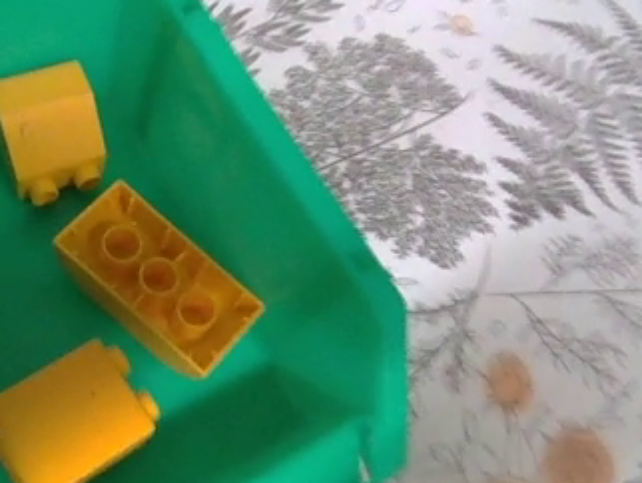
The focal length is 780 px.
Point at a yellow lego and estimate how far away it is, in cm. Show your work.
Location: (178, 302)
Opposite edges: (80, 215), (230, 347)
Apparent size = √((230 - 80)² + (347 - 215)²) = 200 px
Physical size ≈ 6.4 cm
Depth = focal length × physical size / apparent size = 780 × 6.4 / 200 = 25.0 cm
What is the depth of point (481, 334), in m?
0.294
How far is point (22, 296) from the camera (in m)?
0.258
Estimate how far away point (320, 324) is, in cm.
22.7
